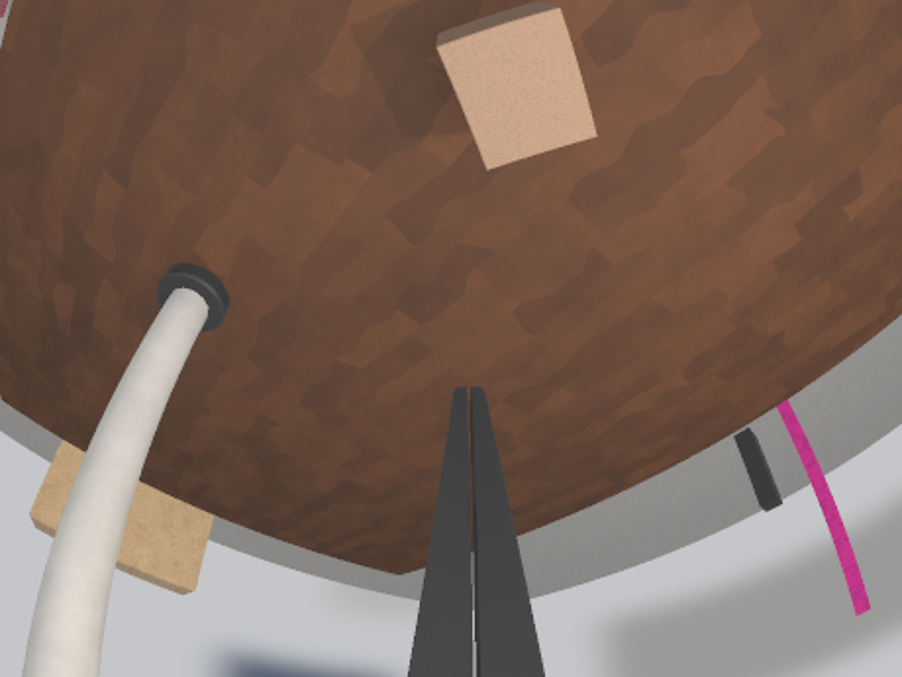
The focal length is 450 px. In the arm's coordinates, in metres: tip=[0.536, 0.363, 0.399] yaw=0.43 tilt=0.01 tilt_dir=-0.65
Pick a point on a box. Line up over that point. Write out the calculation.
Box: at (518, 83)
Going straight down, the gripper lands at: (453, 90)
Gap right in the image: about 0.039 m
Gap up in the image: about 0.025 m
Image right, in the arm's axes = (cos(yaw), sin(yaw)) = (cos(0.43), sin(0.43)) = (0.909, 0.417)
Image up, in the arm's axes = (-sin(yaw), cos(yaw)) = (-0.417, 0.909)
Move = gap right * image right + gap up * image up = 0.039 * (0.909, 0.417) + 0.025 * (-0.417, 0.909) = (0.025, 0.039) m
New position = tip + move = (0.536, 0.363) + (0.025, 0.039) = (0.561, 0.402) m
Distance to move = sqrt(0.025^2 + 0.039^2) = 0.046 m
Lined up already (within 0.02 m)? 0.046 >= 0.02, so no
